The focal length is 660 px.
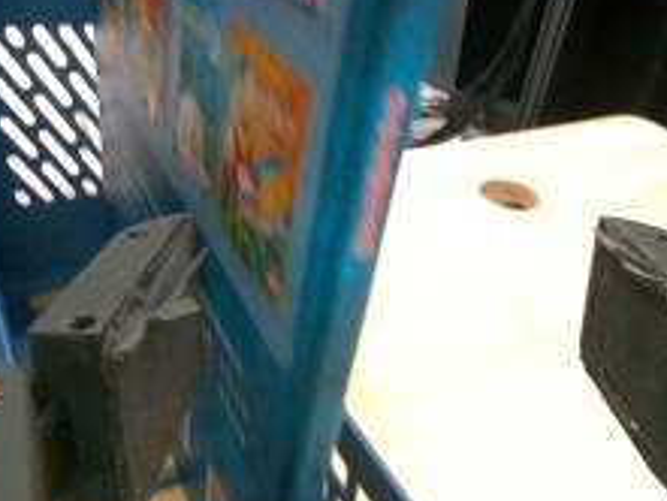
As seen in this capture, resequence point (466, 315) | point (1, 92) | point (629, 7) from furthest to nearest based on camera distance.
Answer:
point (629, 7)
point (466, 315)
point (1, 92)

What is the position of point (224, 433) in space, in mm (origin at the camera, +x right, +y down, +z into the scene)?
(-31, 53, 188)

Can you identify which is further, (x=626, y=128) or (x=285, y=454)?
(x=626, y=128)

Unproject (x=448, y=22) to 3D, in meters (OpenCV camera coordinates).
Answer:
(0.319, -0.629, 1.816)

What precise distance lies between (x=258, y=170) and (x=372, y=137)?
0.135 feet

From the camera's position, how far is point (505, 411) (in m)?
0.315

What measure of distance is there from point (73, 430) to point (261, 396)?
0.257 feet

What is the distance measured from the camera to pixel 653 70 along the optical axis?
57.79 inches

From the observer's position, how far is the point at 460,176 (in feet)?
1.682

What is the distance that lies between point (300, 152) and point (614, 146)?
0.549 metres

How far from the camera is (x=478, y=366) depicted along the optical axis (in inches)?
13.35

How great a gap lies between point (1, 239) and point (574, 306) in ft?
1.048

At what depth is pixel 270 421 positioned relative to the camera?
0.492ft

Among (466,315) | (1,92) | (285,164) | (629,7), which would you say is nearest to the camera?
(285,164)

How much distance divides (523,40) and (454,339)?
156.1 centimetres

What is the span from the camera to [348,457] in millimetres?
188

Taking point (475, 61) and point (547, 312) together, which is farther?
point (475, 61)

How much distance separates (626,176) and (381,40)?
20.08 inches

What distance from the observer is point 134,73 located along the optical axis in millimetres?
233

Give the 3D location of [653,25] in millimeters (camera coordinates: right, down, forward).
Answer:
(716, -502, 1449)

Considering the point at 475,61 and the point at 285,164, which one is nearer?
the point at 285,164

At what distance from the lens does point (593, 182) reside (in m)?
0.530

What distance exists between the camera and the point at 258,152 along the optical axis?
0.136 m
